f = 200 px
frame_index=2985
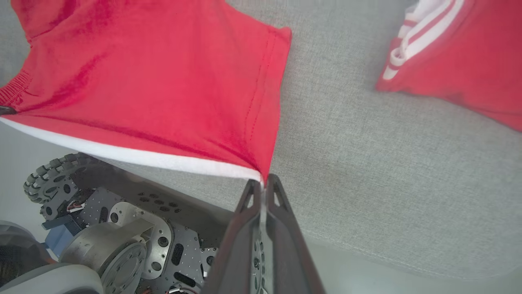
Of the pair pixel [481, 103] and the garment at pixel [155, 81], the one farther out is the garment at pixel [155, 81].
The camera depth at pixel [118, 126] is 8.1 in.
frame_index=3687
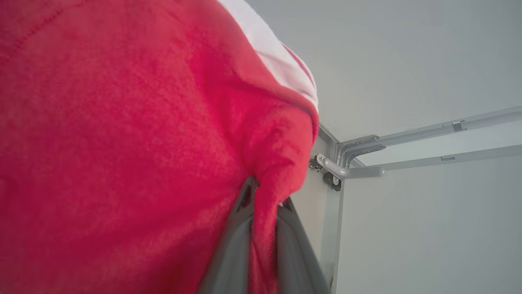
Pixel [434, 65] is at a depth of 20.5 in.
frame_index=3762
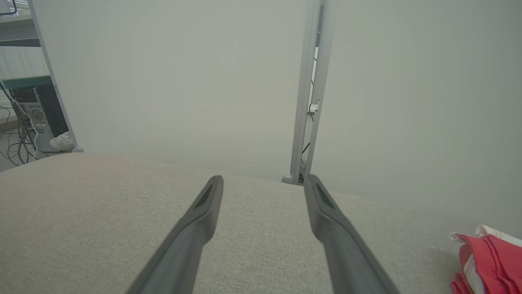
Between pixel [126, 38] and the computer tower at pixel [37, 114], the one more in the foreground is pixel [126, 38].
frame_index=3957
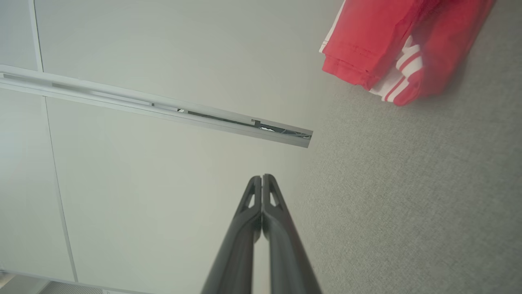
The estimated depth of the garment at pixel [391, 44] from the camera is 7.7 in.
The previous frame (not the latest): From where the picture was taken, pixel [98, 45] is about 26.3 in away.
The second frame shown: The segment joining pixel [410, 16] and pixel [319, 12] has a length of 8.0 in.
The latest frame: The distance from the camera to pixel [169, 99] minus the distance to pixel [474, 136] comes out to 22.0 in.
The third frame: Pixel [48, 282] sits 7.7 in from the camera.
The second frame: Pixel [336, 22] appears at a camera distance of 19.0 in.
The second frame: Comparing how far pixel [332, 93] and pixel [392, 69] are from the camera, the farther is pixel [332, 93].
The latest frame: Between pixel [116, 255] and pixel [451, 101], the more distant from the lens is pixel [116, 255].
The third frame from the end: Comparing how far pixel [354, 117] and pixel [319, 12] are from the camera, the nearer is pixel [319, 12].
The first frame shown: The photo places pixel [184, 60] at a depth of 7.4 in.
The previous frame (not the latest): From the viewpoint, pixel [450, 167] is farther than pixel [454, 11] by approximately 5.1 in.
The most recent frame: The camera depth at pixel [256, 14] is 24.8 in.
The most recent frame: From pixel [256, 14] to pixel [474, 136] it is 27.0 in.
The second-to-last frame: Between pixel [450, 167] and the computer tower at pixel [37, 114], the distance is 74.0 in.
